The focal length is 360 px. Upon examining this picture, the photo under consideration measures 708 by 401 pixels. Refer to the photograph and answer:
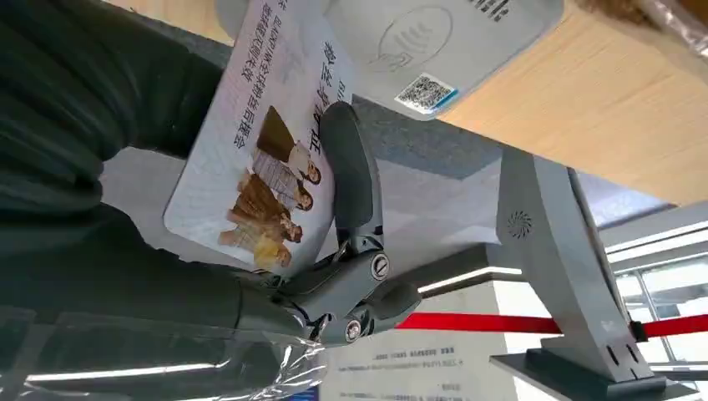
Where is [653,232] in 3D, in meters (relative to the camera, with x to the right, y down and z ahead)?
(2.296, 0.226, 2.746)

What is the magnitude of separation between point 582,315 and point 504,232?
0.35 metres

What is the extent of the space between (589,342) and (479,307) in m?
2.25

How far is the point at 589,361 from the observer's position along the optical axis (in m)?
0.95

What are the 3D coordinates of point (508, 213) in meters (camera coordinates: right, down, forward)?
(0.533, 0.035, 1.244)

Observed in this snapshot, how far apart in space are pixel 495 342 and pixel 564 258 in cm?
215.0

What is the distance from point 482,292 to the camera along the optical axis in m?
3.11

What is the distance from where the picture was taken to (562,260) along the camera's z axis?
1.06 meters

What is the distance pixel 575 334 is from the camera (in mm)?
994

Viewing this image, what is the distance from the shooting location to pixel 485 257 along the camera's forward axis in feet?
10.41

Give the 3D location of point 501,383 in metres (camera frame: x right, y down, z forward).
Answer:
(1.151, 1.410, 2.811)

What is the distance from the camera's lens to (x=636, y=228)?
2.84 meters

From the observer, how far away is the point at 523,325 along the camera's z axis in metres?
1.02

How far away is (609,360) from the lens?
930 millimetres

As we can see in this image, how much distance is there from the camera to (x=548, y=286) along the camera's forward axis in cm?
107.8
